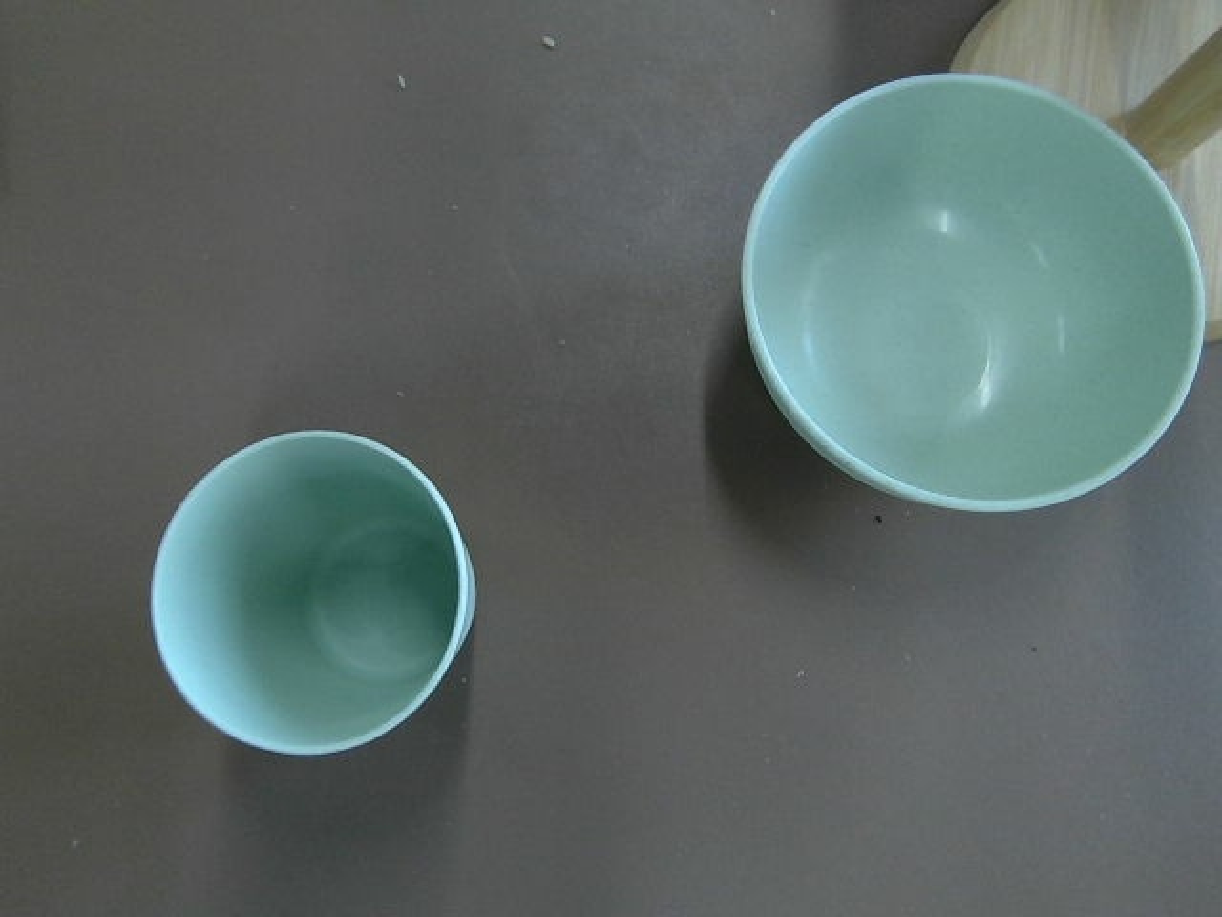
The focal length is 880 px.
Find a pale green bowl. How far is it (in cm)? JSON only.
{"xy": [974, 297], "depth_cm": 30.7}
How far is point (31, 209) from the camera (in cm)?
31.8
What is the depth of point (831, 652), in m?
0.293
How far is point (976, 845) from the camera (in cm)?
28.3
